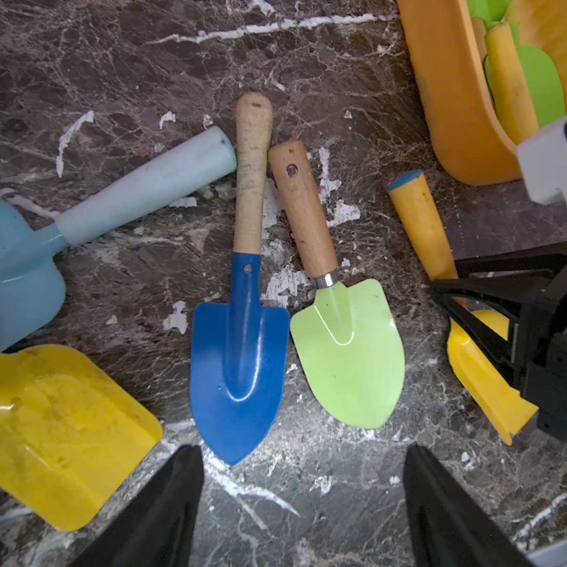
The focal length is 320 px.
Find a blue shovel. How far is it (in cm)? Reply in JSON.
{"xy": [238, 357], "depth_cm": 20.2}
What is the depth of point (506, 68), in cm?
24.6
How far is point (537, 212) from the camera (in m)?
0.291
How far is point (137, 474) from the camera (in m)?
0.187
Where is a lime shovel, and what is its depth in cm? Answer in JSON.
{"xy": [342, 331], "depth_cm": 22.4}
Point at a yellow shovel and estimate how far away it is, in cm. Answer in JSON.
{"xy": [59, 433], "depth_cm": 17.6}
